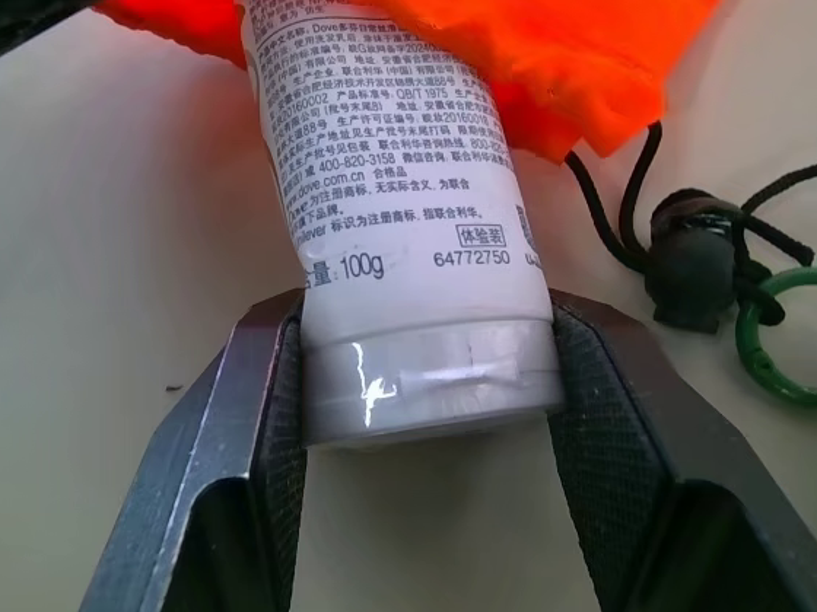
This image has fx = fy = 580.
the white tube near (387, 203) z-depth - 0.080 metres
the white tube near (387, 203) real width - 0.037 metres
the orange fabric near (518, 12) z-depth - 0.101 metres
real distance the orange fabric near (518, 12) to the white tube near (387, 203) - 0.049 metres
